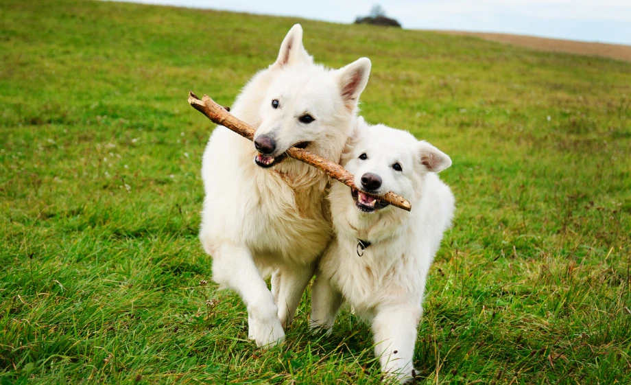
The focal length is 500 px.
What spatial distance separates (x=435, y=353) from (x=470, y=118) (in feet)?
36.3

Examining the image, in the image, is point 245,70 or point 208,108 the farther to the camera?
point 245,70

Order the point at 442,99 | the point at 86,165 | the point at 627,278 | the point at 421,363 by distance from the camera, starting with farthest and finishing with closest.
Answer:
1. the point at 442,99
2. the point at 86,165
3. the point at 627,278
4. the point at 421,363

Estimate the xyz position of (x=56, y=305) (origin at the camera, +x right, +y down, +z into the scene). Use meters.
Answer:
(-1.71, 0.74, 3.32)

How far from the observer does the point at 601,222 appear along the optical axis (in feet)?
21.2

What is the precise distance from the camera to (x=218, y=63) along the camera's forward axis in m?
19.9

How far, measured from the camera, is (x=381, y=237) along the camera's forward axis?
3.68 meters

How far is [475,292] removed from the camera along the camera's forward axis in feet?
15.0

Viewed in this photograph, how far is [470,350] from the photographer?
3.45 metres

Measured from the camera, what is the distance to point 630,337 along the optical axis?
373 centimetres

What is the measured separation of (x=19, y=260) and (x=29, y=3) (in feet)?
90.5

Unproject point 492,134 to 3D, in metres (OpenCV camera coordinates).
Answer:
(4.26, -1.38, 12.07)

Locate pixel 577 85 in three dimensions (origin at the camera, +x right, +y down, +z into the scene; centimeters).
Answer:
(1087, -445, 2088)

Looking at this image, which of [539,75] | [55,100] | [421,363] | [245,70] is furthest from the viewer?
[539,75]

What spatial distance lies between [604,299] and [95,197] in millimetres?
5444

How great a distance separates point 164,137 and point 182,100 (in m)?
3.78

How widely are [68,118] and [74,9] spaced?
19.3 meters

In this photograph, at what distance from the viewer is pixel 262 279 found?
3.57 meters

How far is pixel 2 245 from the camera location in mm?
4344

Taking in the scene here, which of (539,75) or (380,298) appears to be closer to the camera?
(380,298)

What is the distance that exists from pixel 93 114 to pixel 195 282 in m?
8.01

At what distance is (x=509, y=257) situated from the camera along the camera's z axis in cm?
556

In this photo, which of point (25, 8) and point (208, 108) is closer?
point (208, 108)
